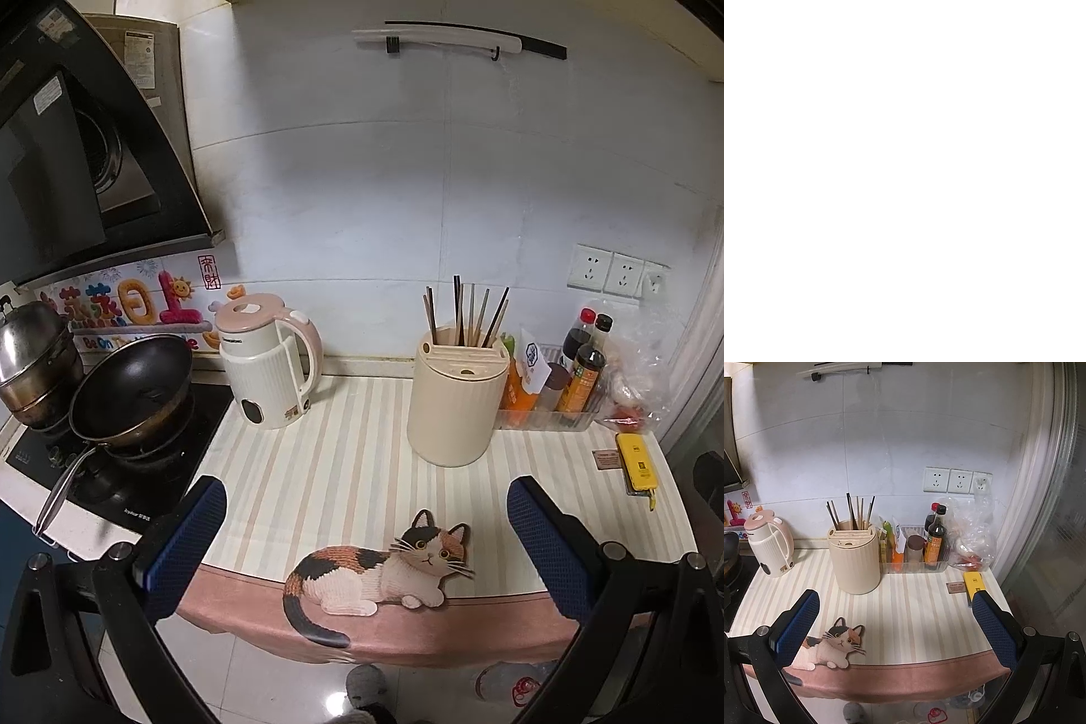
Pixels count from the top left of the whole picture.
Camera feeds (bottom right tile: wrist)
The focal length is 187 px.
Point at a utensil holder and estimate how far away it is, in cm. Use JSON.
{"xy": [854, 560], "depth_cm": 46.1}
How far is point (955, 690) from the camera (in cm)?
34.4
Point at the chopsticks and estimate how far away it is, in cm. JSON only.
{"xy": [852, 512], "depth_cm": 51.5}
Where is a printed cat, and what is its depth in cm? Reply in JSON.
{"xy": [832, 647], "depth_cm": 40.3}
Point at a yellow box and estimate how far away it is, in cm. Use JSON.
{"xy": [973, 581], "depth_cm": 57.6}
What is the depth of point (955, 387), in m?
0.377
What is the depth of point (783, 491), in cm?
55.5
